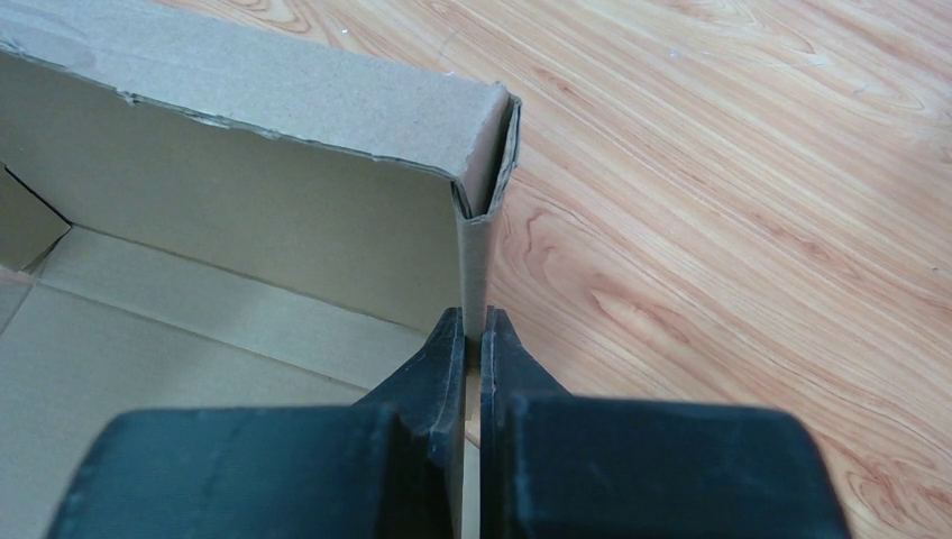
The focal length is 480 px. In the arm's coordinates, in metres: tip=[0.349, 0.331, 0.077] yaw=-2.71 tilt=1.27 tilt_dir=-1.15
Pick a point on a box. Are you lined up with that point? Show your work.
Box: at (258, 225)
Where the gripper would land if lowered straight down: (451, 325)
Gap right in the image ≈ -0.068 m
Gap up in the image ≈ 0.037 m
Image right, in the arm's axes = (cos(yaw), sin(yaw)) = (cos(-2.71), sin(-2.71)) = (-0.908, -0.418)
Image up, in the arm's axes = (-sin(yaw), cos(yaw)) = (0.418, -0.908)
Move = gap right * image right + gap up * image up = -0.068 * (-0.908, -0.418) + 0.037 * (0.418, -0.908) = (0.077, -0.005) m
Goal = tip + move = (0.349, 0.331) + (0.077, -0.005) = (0.426, 0.326) m
Length of the move = sqrt(0.077^2 + (-0.005)^2) = 0.077 m
Lined up (within 0.02 m)? 0.077 >= 0.02, so no
